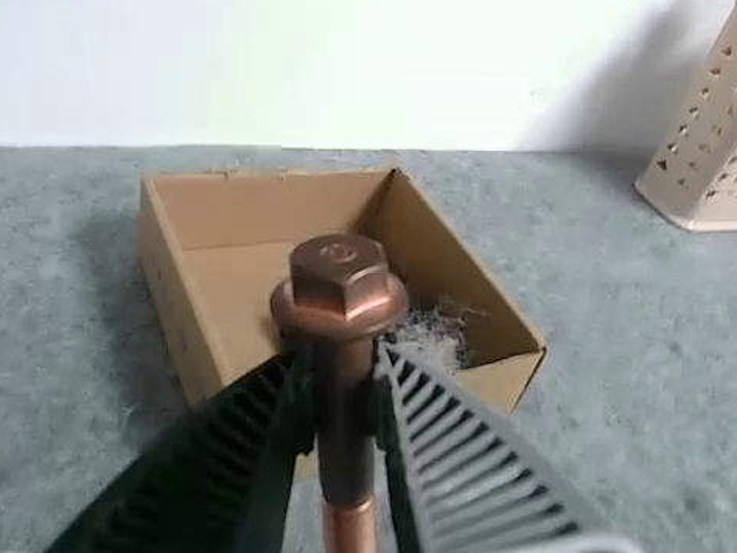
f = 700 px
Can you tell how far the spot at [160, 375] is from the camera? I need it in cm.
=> 32.1 cm
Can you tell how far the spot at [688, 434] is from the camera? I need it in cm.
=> 38.3 cm
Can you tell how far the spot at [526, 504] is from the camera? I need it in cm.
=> 8.4 cm
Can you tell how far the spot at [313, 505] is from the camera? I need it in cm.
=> 29.2 cm
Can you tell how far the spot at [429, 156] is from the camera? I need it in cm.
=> 55.0 cm
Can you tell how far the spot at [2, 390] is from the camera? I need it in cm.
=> 29.4 cm
